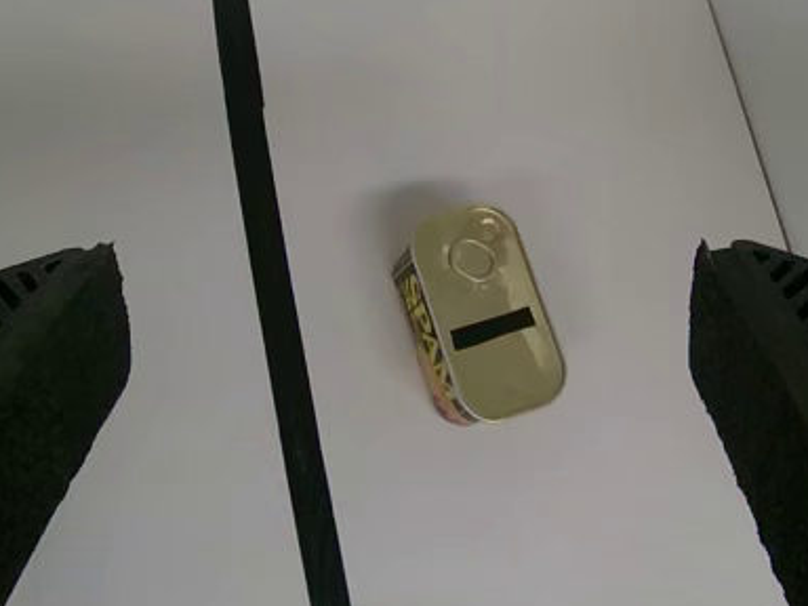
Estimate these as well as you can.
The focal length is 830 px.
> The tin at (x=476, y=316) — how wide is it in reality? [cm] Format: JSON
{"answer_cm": 6.4}
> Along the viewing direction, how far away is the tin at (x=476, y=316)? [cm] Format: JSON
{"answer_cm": 38.7}
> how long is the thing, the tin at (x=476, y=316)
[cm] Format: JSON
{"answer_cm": 10.1}
